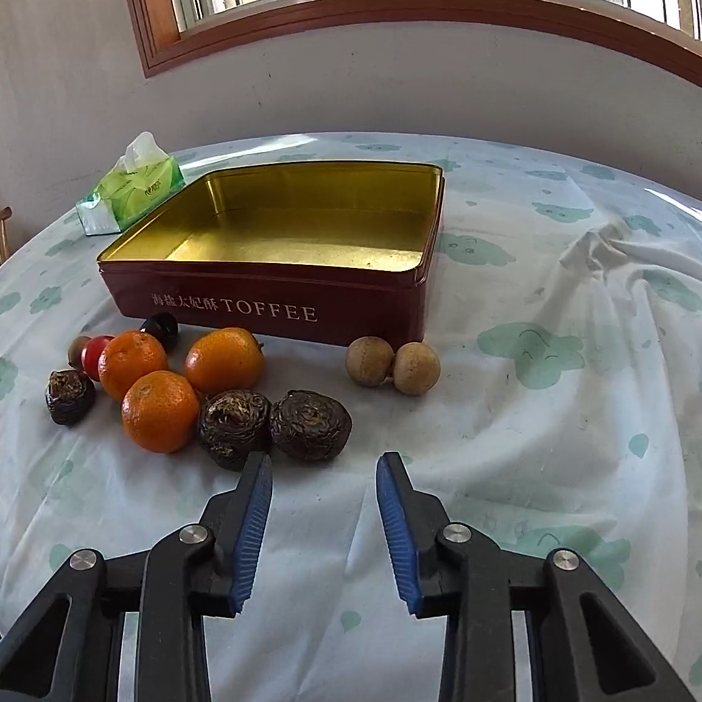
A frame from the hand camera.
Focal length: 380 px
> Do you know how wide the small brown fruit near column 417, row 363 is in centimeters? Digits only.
2.2
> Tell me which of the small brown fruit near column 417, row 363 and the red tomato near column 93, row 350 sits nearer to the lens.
small brown fruit
